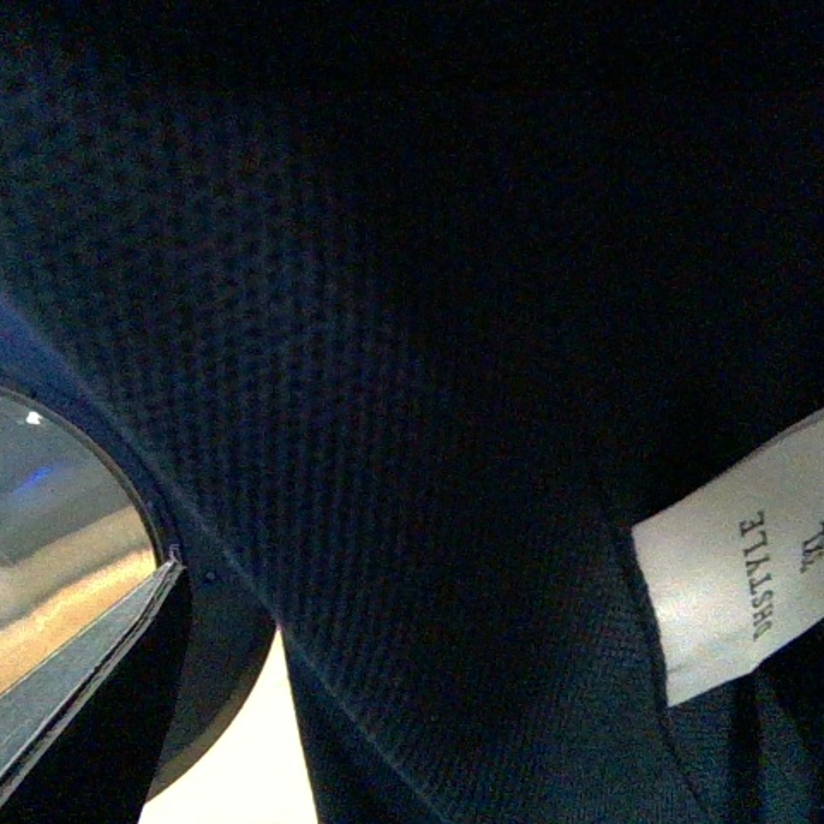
What lateral and vertical jog brings the TCP onto the line toward the white tag? Tell me briefly. 1.2 inches to the right and 0.9 inches up should do it.
